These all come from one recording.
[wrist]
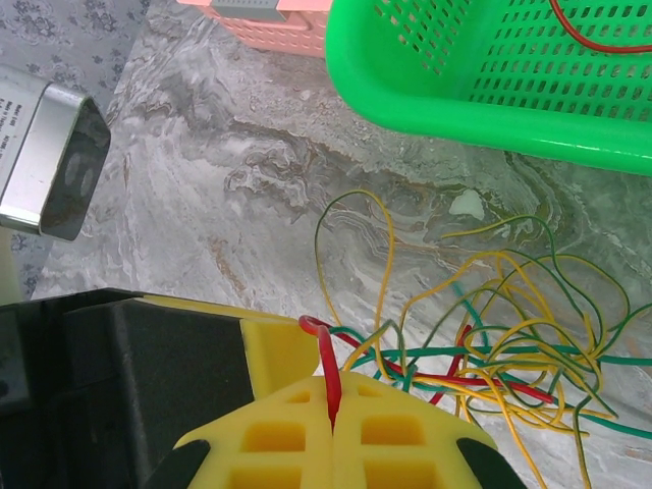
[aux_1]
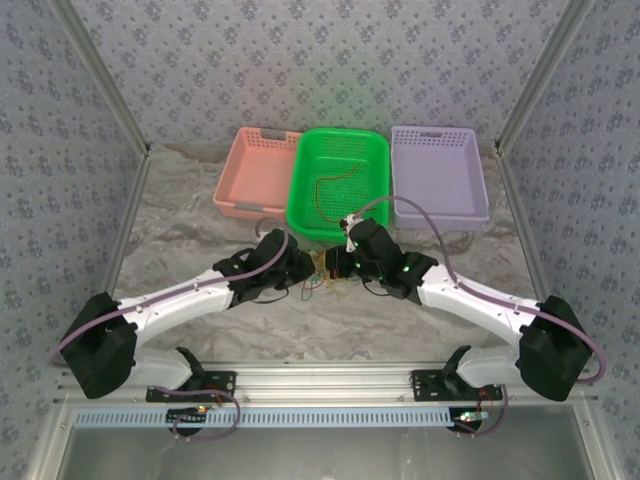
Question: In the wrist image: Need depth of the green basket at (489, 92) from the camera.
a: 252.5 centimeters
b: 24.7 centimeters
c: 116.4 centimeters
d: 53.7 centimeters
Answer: b

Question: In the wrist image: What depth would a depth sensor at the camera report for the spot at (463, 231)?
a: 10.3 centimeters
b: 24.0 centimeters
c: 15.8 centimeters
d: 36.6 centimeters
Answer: b

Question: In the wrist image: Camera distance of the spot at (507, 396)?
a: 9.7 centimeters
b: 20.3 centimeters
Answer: b

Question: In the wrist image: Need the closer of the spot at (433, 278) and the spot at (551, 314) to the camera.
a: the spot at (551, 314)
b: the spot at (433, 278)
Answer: a

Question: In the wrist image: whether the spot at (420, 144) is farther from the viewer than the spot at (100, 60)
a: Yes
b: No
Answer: b

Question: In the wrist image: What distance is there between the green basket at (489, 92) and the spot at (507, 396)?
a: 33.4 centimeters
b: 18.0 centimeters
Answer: b

